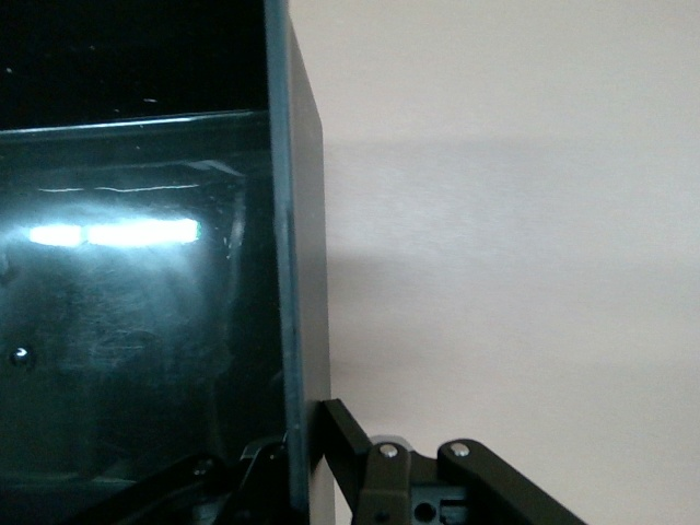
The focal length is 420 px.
Estimate the distance between the camera and the spot at pixel [579, 149].
=> roughly 24.2 centimetres
How far do you reckon the spot at pixel [462, 276] is from the box wall at [294, 275]?
=> roughly 17.1 centimetres
Can you tell how far the box wall at [294, 275] is from the camera?
=> roughly 9.1 centimetres
Guess how far the spot at pixel [74, 448] is from the lens.
=> roughly 20.5 centimetres
depth of the spot at pixel [115, 183]
=> roughly 19.5 centimetres
So how far away from us is the spot at pixel [450, 96] in this picture?
=> roughly 23.9 centimetres
Along the viewing direction, how far away is the spot at pixel [665, 189]?
=> roughly 24.4 centimetres
From the camera, how far is the spot at pixel [466, 31]?
=> roughly 23.7 centimetres
